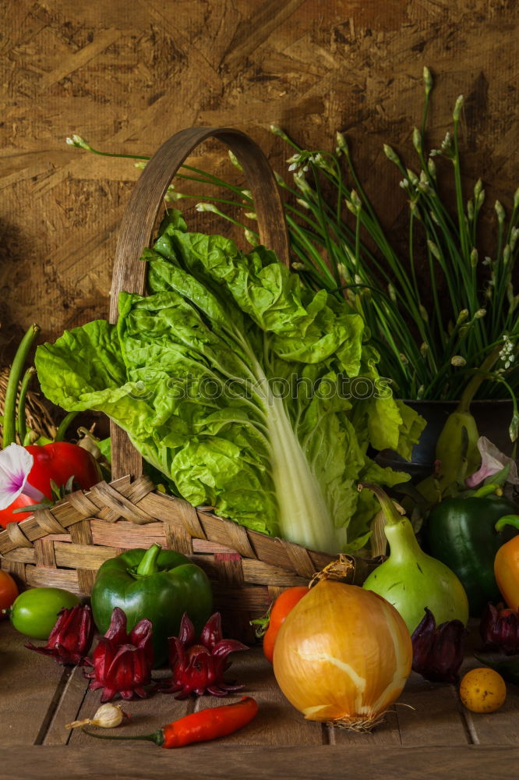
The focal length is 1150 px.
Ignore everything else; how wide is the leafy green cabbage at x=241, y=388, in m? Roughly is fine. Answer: 0.23 m
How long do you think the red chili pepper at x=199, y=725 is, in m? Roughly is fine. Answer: 0.10 m
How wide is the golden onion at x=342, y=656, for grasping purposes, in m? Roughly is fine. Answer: 0.08 m
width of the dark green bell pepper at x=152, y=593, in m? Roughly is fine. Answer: 0.08 m
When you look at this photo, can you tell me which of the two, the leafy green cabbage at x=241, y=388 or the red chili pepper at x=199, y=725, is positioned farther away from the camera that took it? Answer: the leafy green cabbage
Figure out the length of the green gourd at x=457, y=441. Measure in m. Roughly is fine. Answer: 0.14 m
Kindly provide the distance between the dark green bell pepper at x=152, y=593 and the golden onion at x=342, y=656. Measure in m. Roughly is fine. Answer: 0.14 m
